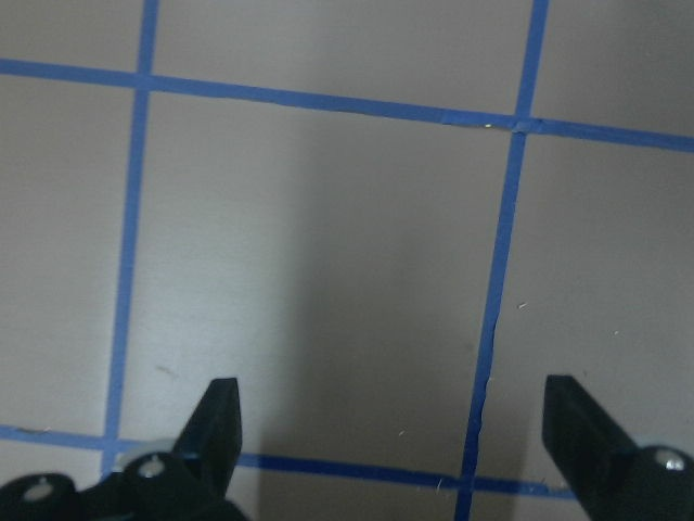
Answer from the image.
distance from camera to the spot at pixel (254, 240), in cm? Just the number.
33.1
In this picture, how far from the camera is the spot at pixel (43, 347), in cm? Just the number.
33.6
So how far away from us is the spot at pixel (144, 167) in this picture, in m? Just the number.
0.327
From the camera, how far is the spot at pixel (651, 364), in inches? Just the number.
13.2
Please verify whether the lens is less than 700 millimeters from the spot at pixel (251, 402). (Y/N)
Y
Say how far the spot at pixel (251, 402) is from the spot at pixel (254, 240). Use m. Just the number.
0.108
